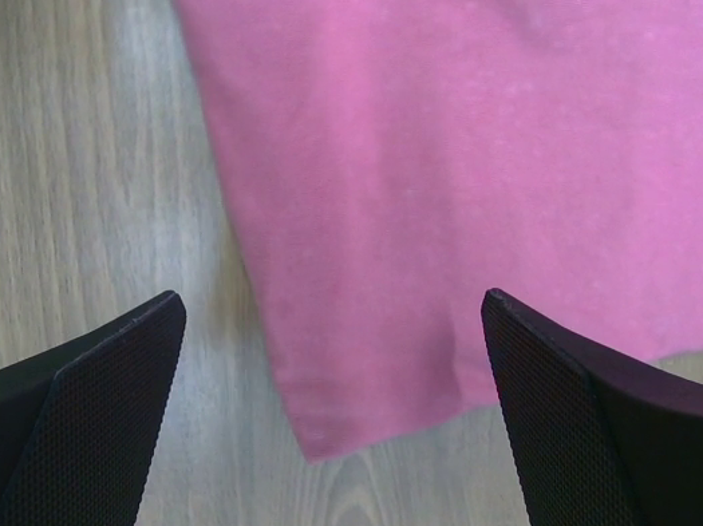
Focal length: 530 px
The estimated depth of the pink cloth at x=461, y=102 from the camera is 191 mm.
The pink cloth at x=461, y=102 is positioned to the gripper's right.
